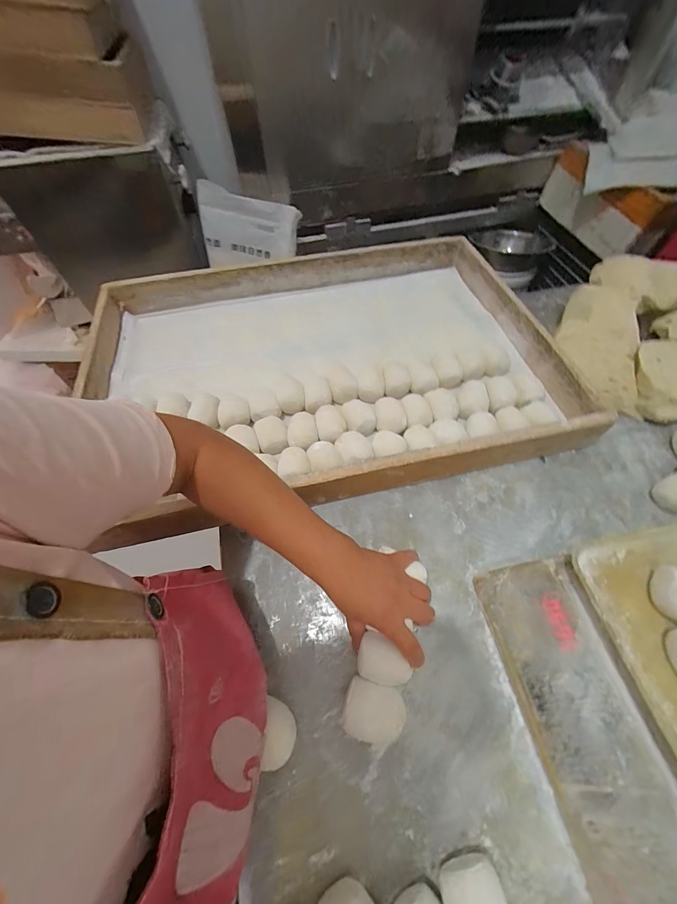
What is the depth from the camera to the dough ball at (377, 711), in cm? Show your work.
Opposite edges: (344, 702), (405, 722)
True size across the view ~ 6.8 cm
Size in the image = sqrt((405 - 344)**2 + (722 - 702)**2) = 64 px
Focal length ~ 320 px
Depth = focal length * true size / size in the image = 320 * 6.8 / 64 = 34.0 cm
